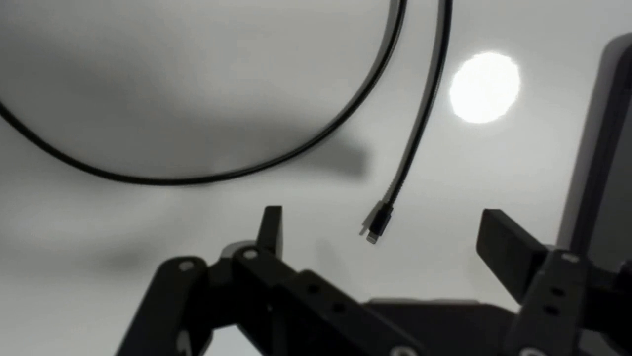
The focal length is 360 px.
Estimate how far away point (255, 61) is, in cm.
18.1
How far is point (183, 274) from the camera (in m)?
0.103
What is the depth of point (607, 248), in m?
0.246
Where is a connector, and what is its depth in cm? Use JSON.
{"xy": [382, 215], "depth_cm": 21.8}
